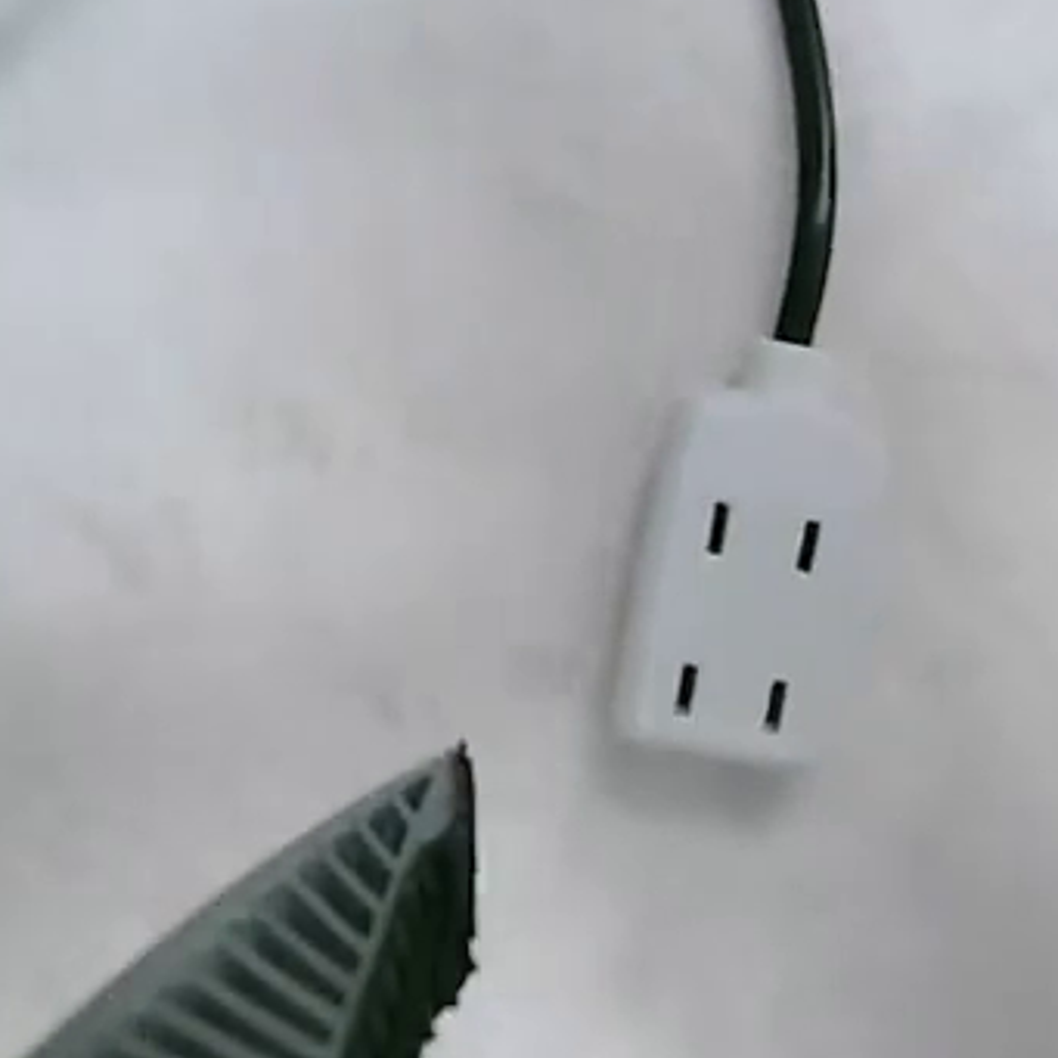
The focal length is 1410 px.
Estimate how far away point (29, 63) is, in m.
0.172
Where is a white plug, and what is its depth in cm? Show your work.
Position in the image: (758, 553)
Edge pixels: (725, 758), (802, 350)
Size in pixels = sqrt((802 - 725)^2 + (758 - 350)^2) = 415 px
Actual size ≈ 5.6 cm
Distance from the camera = focal length * actual size / size in pixels = 1410 * 5.6 / 415 = 19.0 cm
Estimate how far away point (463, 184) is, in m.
0.175
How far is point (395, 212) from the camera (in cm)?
17.6
